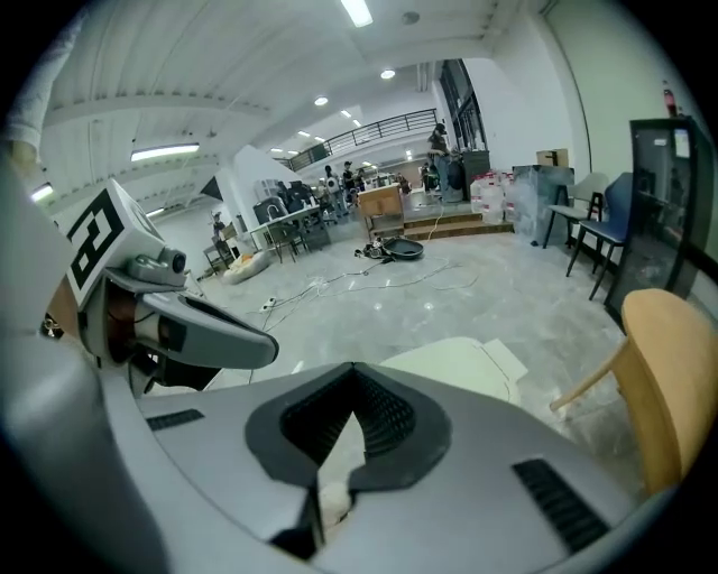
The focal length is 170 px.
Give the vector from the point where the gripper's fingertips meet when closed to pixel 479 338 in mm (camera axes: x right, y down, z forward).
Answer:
(621, 227, 611)

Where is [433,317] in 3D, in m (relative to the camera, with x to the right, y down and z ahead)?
(0.450, 0.210, 0.935)

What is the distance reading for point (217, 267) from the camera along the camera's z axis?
4.633m

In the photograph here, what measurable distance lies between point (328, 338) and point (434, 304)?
0.712 meters

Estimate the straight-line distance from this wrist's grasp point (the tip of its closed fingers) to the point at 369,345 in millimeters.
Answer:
842

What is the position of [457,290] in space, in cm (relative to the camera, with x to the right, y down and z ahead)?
(69.4, 6.0, 107.4)

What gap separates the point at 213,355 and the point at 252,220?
14.853ft

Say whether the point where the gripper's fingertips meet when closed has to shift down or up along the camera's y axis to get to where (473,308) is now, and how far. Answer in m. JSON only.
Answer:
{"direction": "down", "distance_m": 0.106}

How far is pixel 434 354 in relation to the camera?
12.49 inches

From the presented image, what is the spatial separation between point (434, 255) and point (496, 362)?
5.108 feet

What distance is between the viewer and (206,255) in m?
4.153

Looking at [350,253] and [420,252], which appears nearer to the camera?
[420,252]

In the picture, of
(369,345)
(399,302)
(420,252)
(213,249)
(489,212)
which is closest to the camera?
(369,345)

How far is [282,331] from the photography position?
3.931ft

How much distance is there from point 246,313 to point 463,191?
3.787m

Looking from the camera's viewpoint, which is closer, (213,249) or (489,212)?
(489,212)

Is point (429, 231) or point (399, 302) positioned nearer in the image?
point (399, 302)

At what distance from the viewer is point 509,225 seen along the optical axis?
65.09 inches

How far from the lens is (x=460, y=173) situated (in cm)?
234.8

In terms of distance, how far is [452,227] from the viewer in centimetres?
201.7

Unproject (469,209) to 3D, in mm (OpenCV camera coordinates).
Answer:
(1672, -1090, 2134)

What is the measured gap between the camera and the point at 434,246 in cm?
184.0

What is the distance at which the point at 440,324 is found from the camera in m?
0.876

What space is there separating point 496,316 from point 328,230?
3.107 metres

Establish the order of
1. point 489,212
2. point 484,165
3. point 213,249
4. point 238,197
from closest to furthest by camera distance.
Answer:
point 489,212 → point 484,165 → point 238,197 → point 213,249

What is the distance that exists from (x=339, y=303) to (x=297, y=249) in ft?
8.844

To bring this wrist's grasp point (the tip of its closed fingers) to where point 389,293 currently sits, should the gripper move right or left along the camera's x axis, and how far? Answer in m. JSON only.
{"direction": "right", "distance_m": 0.258}
